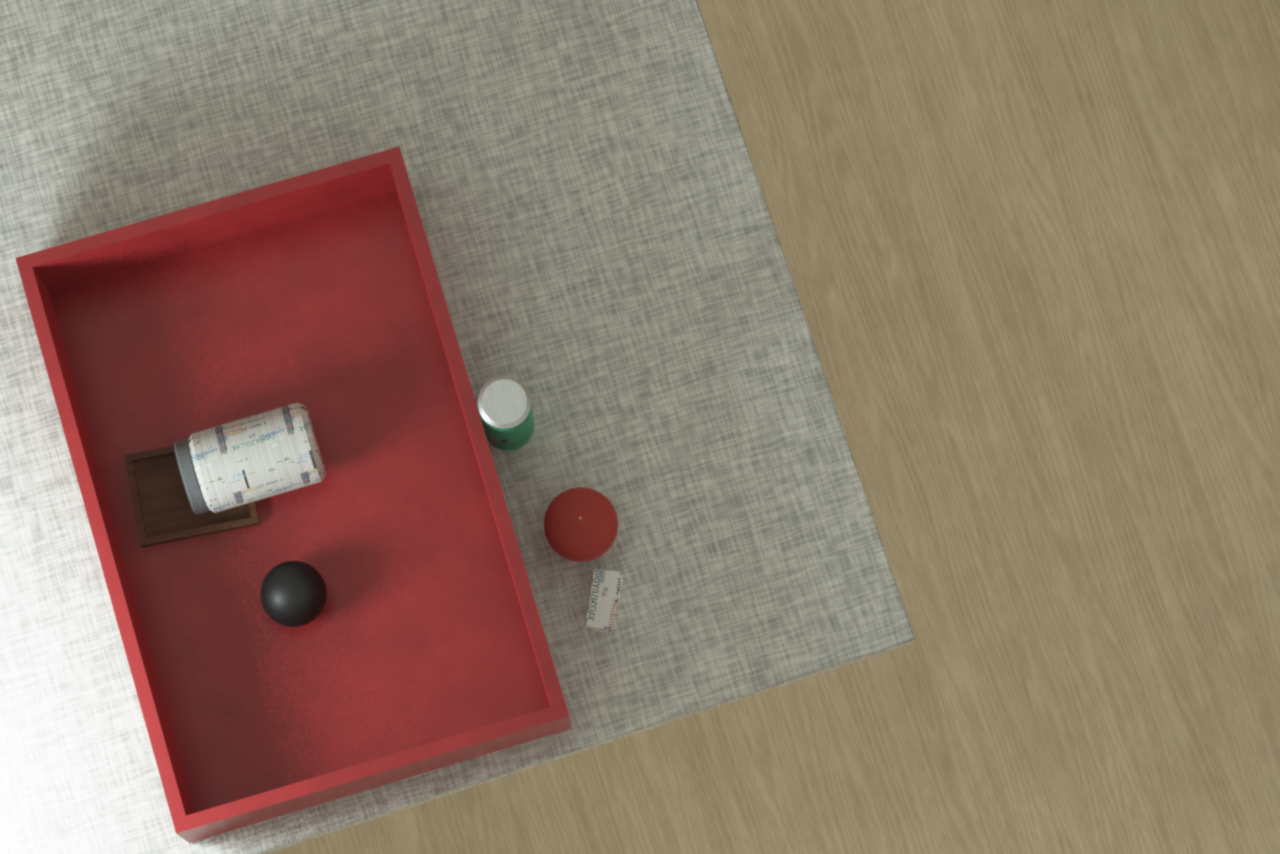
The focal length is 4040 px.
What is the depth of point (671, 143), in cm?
418.3
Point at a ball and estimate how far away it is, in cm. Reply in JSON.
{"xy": [293, 593], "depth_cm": 402.8}
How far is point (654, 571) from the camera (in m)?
4.102
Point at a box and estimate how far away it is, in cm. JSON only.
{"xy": [604, 600], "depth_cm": 407.2}
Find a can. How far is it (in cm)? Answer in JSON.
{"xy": [506, 413], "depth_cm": 399.5}
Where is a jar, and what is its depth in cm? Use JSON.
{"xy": [250, 459], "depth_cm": 403.2}
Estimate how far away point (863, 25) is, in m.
4.909
